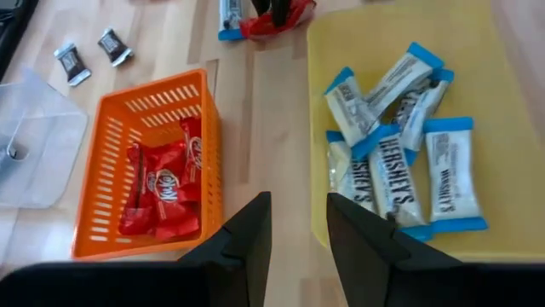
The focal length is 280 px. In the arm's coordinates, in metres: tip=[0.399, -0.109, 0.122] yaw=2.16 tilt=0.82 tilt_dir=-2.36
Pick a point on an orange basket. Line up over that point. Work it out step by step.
Orange basket: pixel (101, 162)
Going straight down, the gripper lands at: (321, 247)
Offset right in the image ≈ -0.185 m
Offset up in the image ≈ 0.072 m
Image right, in the arm's axes = (cos(yaw), sin(yaw)) = (cos(2.16), sin(2.16)) = (-0.556, 0.831)
Image up, in the arm's axes = (-sin(yaw), cos(yaw)) = (-0.831, -0.556)
Move = offset right * image right + offset up * image up = -0.185 * (-0.556, 0.831) + 0.072 * (-0.831, -0.556) = (0.043, -0.194) m
Goal = tip + move = (0.399, -0.109) + (0.043, -0.194) = (0.442, -0.303) m
Length of the move = sqrt(0.043^2 + (-0.194)^2) = 0.199 m
Lined up before the move (within 0.02 m)? 0.199 >= 0.02, so no
